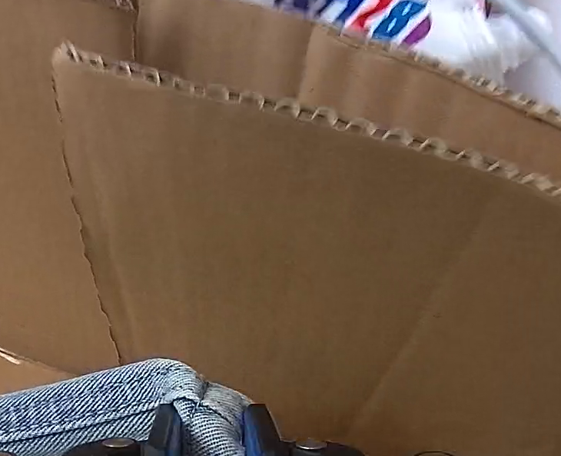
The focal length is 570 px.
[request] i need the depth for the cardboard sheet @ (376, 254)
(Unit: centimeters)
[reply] about 15.8 cm
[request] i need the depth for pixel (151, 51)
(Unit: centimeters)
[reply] about 18.6 cm
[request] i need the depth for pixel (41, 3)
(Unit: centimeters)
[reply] about 16.7 cm
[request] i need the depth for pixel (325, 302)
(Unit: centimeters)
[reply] about 18.5 cm
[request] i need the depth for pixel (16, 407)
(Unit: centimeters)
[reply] about 13.5 cm
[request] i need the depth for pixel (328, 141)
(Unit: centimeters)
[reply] about 13.2 cm
